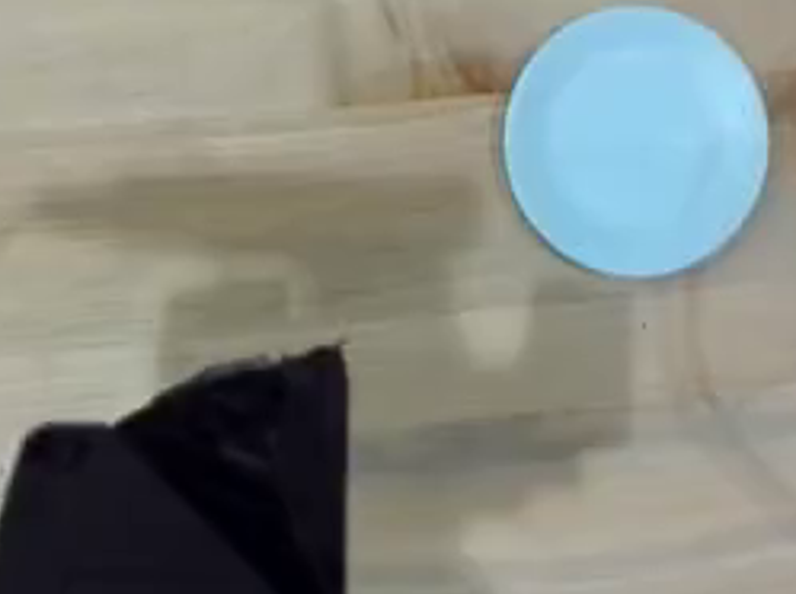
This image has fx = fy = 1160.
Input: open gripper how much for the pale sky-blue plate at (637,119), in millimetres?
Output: 115 millimetres
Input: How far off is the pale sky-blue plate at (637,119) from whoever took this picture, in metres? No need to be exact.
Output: 0.50 metres
